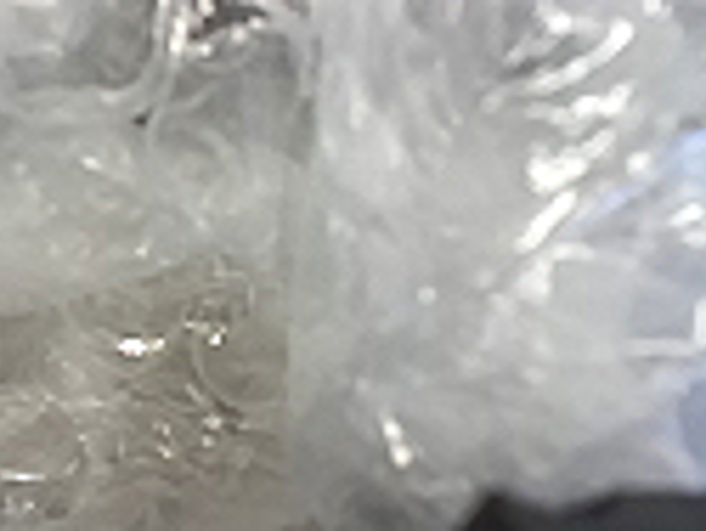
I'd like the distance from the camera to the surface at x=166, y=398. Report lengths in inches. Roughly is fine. 7 inches.
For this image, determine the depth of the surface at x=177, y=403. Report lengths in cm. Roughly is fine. 19 centimeters.
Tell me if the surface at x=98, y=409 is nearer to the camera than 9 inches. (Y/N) Y.
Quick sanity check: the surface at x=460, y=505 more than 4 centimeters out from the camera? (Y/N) Y.
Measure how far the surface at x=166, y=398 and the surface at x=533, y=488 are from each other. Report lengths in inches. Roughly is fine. 5 inches.
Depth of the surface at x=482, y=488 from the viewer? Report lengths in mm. 94 millimeters.
